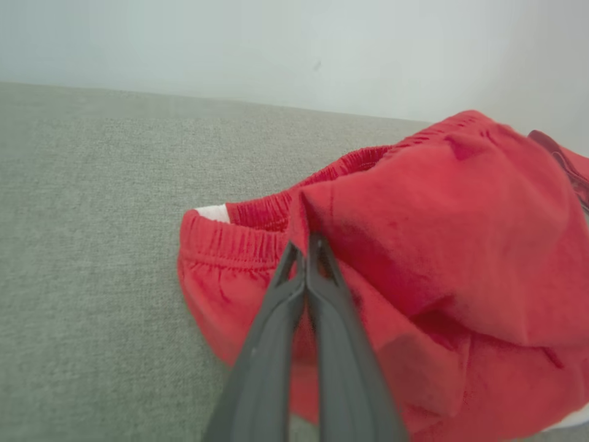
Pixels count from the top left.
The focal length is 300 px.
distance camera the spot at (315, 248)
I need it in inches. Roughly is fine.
approx. 4 inches
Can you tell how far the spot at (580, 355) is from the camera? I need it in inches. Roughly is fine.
approx. 5 inches
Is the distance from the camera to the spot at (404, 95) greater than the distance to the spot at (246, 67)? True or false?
true
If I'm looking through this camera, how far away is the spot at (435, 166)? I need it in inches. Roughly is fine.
approx. 5 inches
